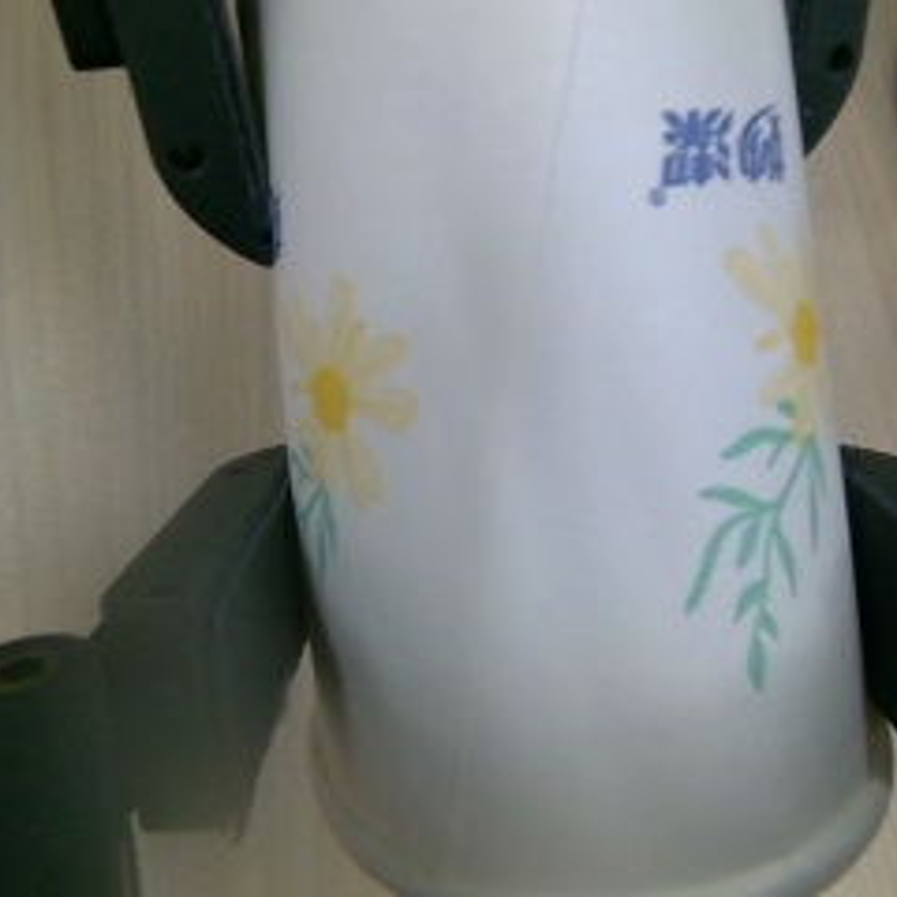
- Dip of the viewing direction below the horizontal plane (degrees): 75
